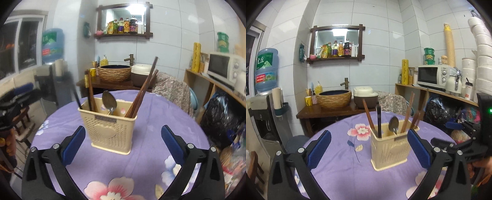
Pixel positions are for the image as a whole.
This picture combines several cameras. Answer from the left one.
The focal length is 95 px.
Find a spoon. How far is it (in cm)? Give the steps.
Pixel: (109, 103)
Edges: (103, 93), (115, 109)
Size in the image = sqrt((115 - 103)**2 + (109 - 93)**2) = 20 px
Physical size ~ 5.0 cm
Distance from the camera = focal length * physical size / size in the image = 95 * 5.0 / 20 = 23.8 cm
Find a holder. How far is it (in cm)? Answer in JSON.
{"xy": [110, 130], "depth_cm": 21.8}
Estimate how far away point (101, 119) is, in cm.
20.7
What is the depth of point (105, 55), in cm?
115.7
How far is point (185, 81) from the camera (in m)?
1.085
